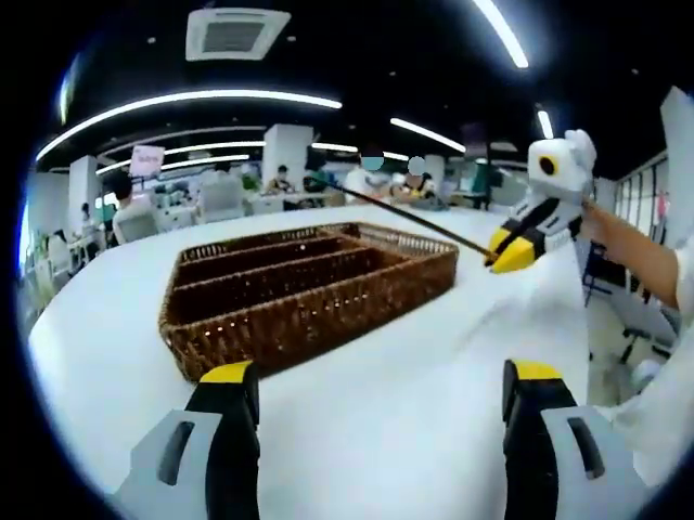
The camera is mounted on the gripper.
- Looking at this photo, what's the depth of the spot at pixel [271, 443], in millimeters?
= 124
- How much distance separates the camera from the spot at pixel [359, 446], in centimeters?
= 12.1
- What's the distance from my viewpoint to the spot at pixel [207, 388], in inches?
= 2.9
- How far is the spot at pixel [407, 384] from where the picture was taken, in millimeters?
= 155
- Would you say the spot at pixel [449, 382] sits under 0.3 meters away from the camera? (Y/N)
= Y
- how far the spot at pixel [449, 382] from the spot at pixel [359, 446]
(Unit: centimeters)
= 8.0
